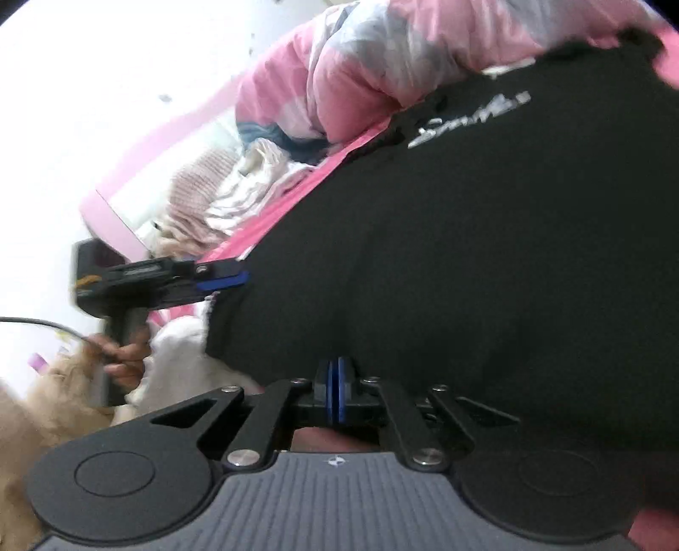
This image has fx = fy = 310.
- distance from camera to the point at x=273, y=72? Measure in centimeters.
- Approximately 56.5 cm.
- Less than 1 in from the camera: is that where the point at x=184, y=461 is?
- No.
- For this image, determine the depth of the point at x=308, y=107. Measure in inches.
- Approximately 24.5 in.
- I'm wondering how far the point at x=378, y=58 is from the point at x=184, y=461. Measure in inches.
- Approximately 24.2 in.
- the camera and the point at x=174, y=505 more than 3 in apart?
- No.
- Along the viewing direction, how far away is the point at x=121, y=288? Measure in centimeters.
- Approximately 24.6 cm.
